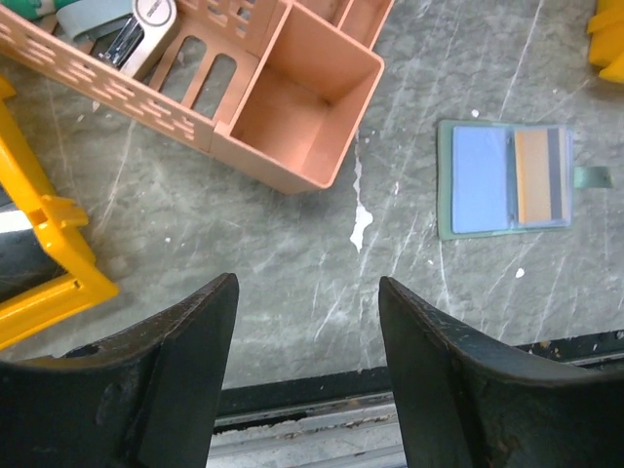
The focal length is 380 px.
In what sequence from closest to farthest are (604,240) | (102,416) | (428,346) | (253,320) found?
(102,416), (428,346), (253,320), (604,240)

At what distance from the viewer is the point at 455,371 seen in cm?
7.8

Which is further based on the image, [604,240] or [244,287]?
[604,240]

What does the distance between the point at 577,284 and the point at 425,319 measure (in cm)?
38.5

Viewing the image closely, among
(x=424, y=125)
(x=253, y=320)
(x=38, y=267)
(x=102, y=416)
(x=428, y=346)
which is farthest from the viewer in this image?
(x=424, y=125)

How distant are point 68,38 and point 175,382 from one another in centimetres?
25.4

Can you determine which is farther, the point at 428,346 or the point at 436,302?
the point at 436,302

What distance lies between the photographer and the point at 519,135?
0.347m

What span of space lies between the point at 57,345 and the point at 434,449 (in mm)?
266

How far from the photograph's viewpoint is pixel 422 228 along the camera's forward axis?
33.6cm

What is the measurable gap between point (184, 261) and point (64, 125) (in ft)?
0.395

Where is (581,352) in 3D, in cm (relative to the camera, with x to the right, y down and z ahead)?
(30.0, 12.9, 41.9)

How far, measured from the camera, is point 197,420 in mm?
101

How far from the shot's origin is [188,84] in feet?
0.891

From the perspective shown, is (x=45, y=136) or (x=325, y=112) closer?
(x=45, y=136)

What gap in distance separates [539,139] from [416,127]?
12.3cm

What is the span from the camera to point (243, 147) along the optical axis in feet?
0.663

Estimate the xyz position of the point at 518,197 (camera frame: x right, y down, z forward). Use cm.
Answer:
(19.3, -3.6, 35.2)

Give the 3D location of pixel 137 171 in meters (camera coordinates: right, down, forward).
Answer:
(-0.122, -0.046, 0.267)

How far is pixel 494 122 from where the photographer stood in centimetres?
35.1

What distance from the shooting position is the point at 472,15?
1.111 feet

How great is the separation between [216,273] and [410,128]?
7.94 inches

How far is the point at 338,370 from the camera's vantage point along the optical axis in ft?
1.055
